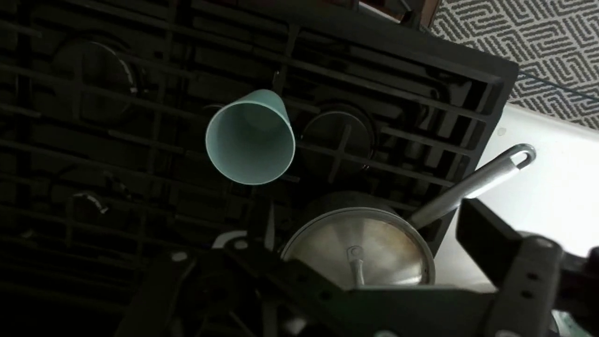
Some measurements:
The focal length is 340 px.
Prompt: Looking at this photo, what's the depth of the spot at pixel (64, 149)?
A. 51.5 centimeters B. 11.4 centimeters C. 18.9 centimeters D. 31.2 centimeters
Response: A. 51.5 centimeters

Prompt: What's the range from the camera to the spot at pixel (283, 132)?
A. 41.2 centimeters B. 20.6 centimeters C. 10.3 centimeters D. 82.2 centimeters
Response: A. 41.2 centimeters

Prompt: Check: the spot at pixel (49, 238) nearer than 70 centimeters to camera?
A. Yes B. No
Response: A. Yes

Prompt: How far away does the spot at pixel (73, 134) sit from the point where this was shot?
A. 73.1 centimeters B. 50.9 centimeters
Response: B. 50.9 centimeters

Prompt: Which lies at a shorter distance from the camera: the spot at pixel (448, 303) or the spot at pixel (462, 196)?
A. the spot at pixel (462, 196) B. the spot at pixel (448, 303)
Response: B. the spot at pixel (448, 303)

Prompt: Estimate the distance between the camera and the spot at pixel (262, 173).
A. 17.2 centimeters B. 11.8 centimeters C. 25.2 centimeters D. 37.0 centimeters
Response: D. 37.0 centimeters

